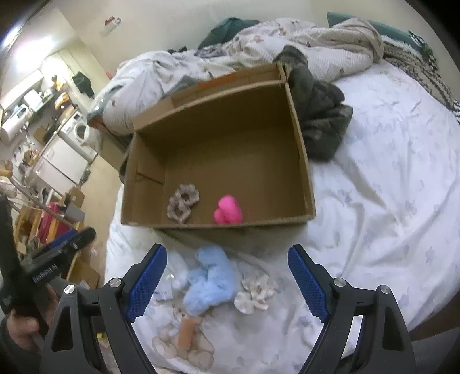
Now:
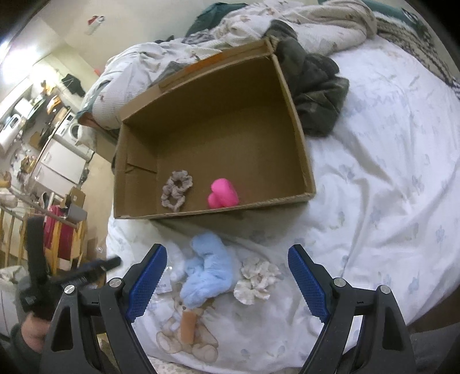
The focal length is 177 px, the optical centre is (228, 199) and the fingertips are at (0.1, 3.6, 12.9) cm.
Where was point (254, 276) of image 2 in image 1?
[253, 288]
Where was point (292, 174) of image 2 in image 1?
[294, 196]
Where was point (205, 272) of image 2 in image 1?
[208, 282]
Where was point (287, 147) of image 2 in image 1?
[291, 170]
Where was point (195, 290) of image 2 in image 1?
[198, 298]
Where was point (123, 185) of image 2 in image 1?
[132, 194]
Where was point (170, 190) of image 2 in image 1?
[177, 202]
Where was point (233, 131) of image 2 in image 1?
[241, 151]
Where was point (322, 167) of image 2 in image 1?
[322, 191]
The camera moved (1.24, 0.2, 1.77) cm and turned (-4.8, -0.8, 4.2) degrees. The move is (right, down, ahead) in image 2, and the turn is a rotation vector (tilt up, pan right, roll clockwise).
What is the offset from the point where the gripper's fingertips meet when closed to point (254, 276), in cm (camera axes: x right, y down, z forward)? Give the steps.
Same point in image 1: (253, 288)
Lens distortion: too large to triangulate
Depth by eye ≈ 18.8 cm
Right of the camera ≈ 2.9 cm
Down from the camera ≈ 8.8 cm
Offset = (right, down, depth) − fingertips = (2.9, 8.8, 18.8) − (0.1, 3.6, 12.9) = (2.8, 5.2, 5.9) cm
Between the fingers? no
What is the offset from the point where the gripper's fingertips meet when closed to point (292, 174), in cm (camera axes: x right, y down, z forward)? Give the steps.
Same point in image 1: (294, 196)
Lens distortion: small
Without the rotation = (294, 196) rotated by (4.8, 0.8, -4.2) degrees = (296, 176)
Shift in x = 296 − 292 = 4 px, too small to triangulate
Depth by eye ≈ 23.7 cm
Right of the camera ≈ 9.0 cm
Down from the camera ≈ -3.5 cm
Offset = (right, down, depth) − fingertips = (9.0, -3.5, 23.7) − (0.1, 3.6, 12.9) = (8.9, -7.1, 10.8) cm
Between the fingers? no
